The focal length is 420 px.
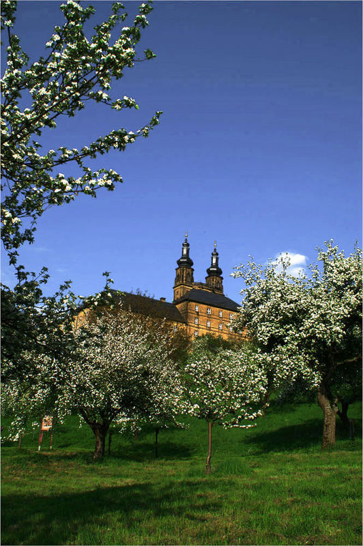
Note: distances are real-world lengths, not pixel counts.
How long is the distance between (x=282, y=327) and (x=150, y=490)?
1527cm

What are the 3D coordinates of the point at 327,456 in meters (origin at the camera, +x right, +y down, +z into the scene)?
(7.77, 9.77, 22.55)

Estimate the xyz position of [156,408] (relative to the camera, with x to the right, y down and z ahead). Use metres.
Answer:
(-1.88, 10.20, 31.84)

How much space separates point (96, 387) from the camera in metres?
31.2

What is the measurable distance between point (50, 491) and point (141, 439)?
24251mm

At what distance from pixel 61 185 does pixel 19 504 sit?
11.4 meters

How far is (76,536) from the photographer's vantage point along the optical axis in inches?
385

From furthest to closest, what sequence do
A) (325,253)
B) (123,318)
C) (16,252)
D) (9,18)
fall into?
(123,318) → (325,253) → (16,252) → (9,18)

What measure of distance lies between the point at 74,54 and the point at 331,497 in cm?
1386

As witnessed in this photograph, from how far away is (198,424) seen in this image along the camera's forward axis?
43.4 m

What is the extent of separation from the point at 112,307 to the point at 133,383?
22721mm

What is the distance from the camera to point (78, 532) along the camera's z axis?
397 inches

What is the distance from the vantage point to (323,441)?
1067 inches

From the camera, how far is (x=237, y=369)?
2795cm

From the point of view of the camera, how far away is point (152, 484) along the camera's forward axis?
17031mm

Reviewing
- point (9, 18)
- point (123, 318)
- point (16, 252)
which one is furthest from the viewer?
point (123, 318)

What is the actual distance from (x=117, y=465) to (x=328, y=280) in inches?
713

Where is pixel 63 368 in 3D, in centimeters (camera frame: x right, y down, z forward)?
(-301, 244, 1074)

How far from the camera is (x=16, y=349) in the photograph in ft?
30.6

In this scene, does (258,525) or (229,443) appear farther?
(229,443)

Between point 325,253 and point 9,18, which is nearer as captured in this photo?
point 9,18

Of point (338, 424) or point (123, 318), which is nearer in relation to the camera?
point (338, 424)

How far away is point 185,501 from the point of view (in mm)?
13000
